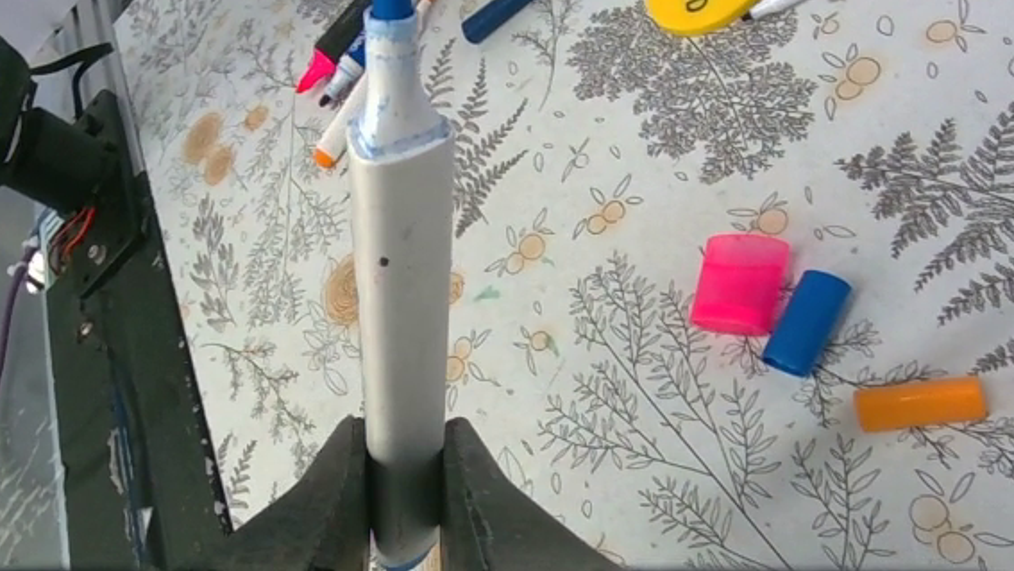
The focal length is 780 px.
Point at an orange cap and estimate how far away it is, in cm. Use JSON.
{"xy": [941, 401], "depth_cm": 21.1}
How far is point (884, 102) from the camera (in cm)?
25.5
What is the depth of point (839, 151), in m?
0.259
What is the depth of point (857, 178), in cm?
25.3
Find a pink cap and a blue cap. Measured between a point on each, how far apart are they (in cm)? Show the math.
Pink cap: at (741, 276), depth ≈ 25.0 cm
Blue cap: at (816, 308), depth ≈ 23.4 cm
Gap in the image plane ≈ 2.0 cm
Depth gap = 25.0 - 23.4 = 1.6 cm
Distance = sqrt(gap in the image plane^2 + depth gap^2) = sqrt(2.0^2 + 1.6^2) = 2.6 cm
